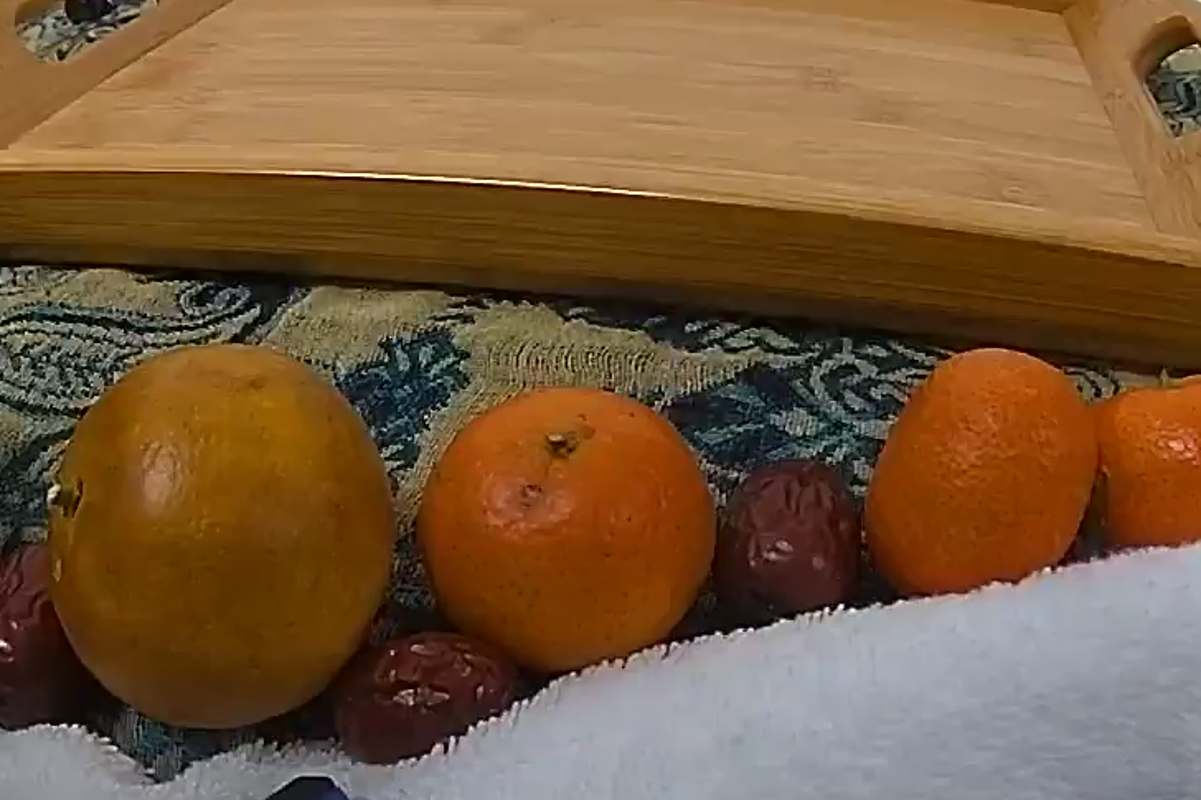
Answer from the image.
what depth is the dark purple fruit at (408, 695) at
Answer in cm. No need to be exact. Approximately 16 cm.
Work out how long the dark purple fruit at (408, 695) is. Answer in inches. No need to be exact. Approximately 1 in.
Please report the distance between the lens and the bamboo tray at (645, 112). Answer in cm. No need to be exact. Approximately 30 cm.
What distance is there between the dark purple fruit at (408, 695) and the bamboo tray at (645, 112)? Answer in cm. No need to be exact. Approximately 20 cm.
